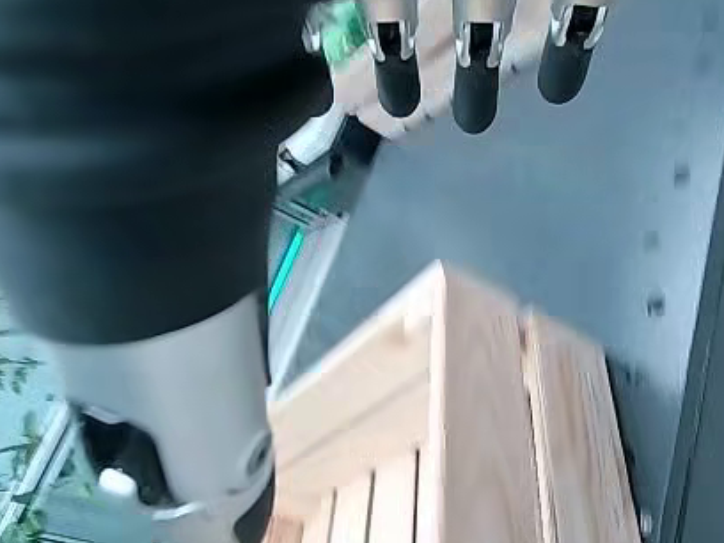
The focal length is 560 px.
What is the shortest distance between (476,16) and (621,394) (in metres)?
0.30

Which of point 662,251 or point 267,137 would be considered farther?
point 662,251

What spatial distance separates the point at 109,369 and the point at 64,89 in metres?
0.05

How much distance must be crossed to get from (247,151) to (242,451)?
0.06 meters

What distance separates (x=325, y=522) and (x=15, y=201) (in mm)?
567

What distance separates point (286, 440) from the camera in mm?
497

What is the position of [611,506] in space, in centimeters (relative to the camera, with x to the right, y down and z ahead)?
(13.9, 13.1, 30.6)

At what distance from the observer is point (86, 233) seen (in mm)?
74

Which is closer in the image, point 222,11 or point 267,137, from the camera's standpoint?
point 222,11

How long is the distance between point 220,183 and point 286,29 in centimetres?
2.2

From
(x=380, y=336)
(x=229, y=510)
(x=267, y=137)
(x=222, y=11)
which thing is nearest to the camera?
(x=222, y=11)

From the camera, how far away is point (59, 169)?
0.07m

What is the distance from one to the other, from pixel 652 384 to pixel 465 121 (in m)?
0.26

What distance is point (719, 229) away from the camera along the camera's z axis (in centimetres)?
37.7

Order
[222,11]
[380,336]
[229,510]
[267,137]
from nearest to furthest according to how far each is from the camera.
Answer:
[222,11] < [267,137] < [229,510] < [380,336]

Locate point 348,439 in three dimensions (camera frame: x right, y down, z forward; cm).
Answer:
(-1.0, 14.2, 48.0)

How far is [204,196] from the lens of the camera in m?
0.08

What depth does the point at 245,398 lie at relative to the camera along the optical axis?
0.351 ft

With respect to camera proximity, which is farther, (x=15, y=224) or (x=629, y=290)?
(x=629, y=290)

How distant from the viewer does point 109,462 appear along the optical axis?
105mm

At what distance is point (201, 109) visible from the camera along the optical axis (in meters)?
0.07

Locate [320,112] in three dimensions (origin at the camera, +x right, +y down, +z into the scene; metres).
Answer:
(-0.007, -0.027, 0.095)

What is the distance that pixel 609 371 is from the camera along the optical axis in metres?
0.39
